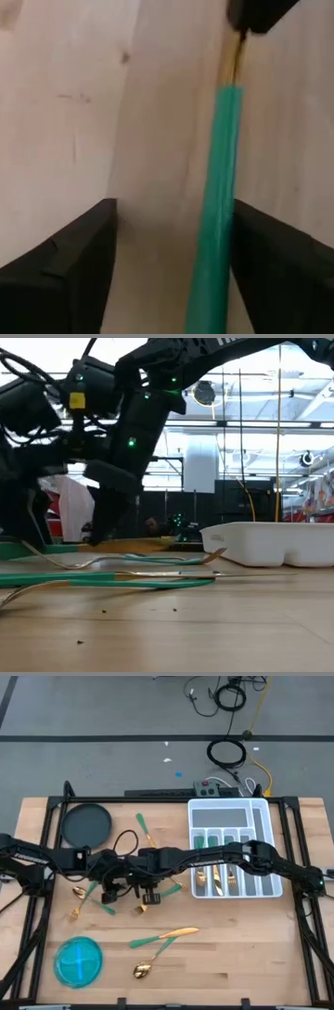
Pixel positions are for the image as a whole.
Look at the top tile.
| distance from camera to the slim teal handle seen at (214,205) (centimeters) | 10 |
